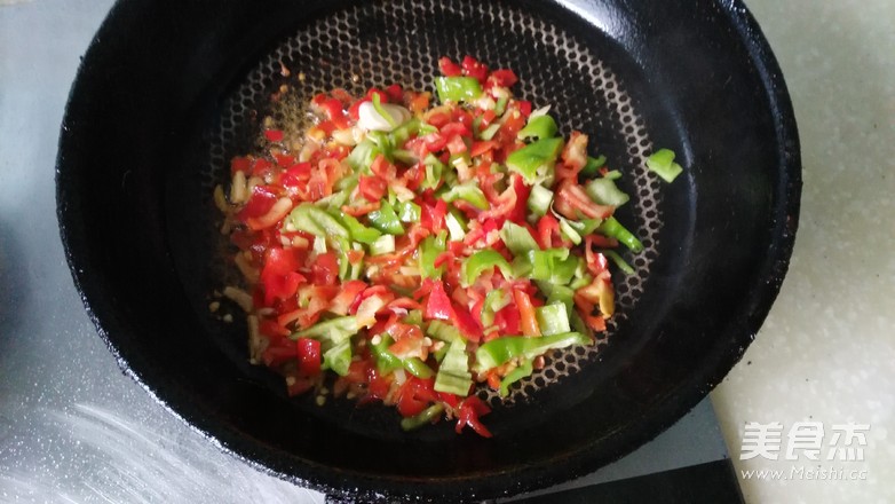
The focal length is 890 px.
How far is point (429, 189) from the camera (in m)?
0.364
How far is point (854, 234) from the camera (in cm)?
39.8
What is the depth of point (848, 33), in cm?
42.3
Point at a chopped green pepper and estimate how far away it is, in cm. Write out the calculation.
Pixel: (522, 348)
Edges: (475, 357), (585, 336)
Size in the image = sqrt((585 - 475)**2 + (357 - 336)**2) = 112 px
True size ~ 4.3 cm
Depth = focal length * true size / size in the image = 890 * 4.3 / 112 = 34.2 cm
